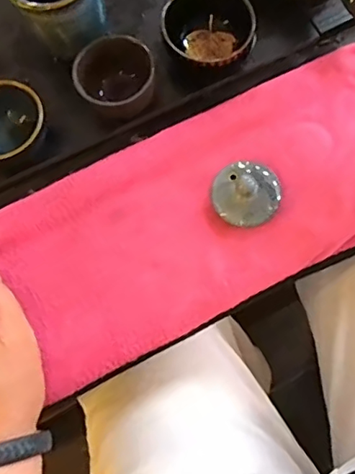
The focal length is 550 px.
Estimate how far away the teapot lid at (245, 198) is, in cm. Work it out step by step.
Opposite edges: (209, 194), (282, 194)
Physical size ≈ 5.2 cm
Size in pixels = 282 − 209 = 73 px
Distance from the camera = focal length × physical size / size in pixels = 550 × 5.2 / 73 = 39.2 cm
